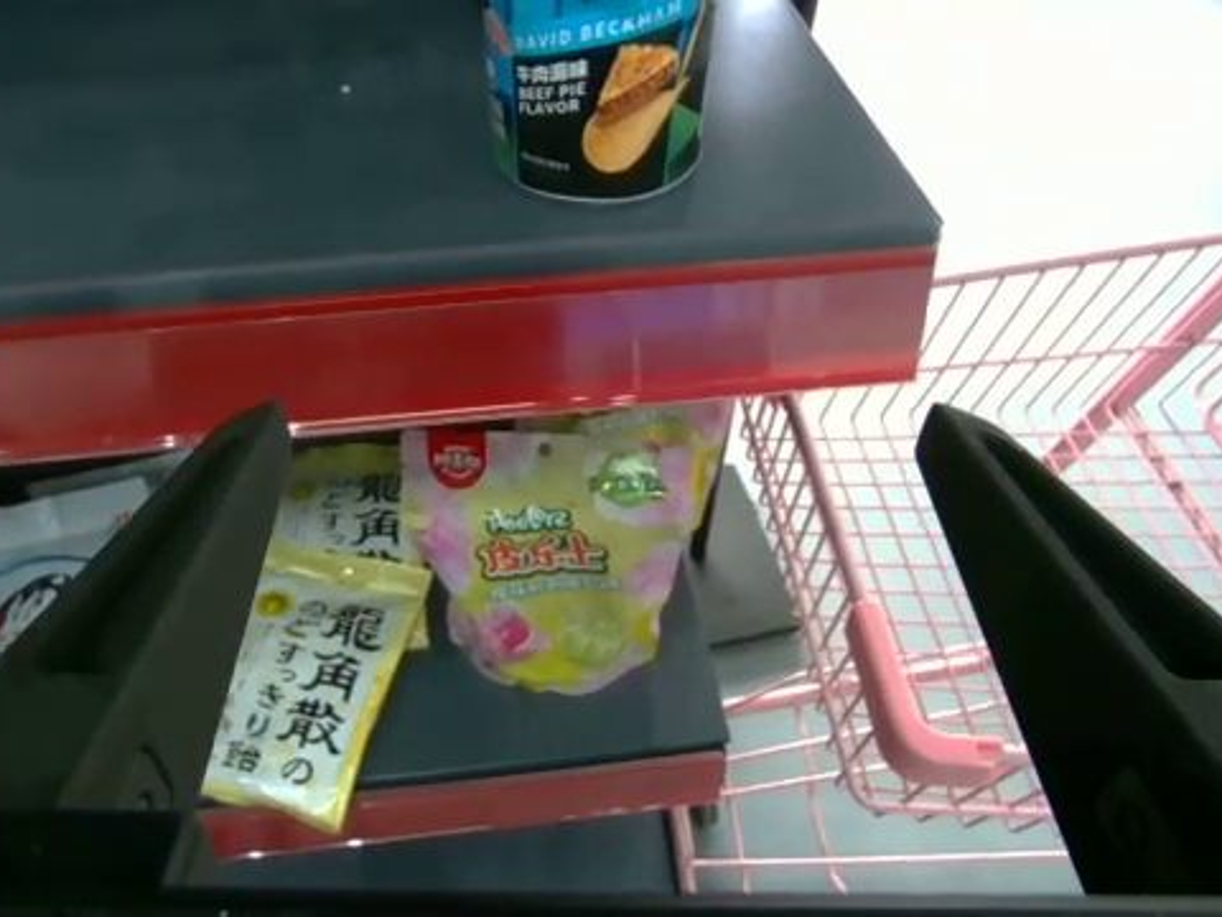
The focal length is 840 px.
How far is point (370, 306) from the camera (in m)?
0.233
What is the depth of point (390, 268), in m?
0.233
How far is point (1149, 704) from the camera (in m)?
0.076
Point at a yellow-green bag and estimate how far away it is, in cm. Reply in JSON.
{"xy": [551, 546], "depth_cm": 49.7}
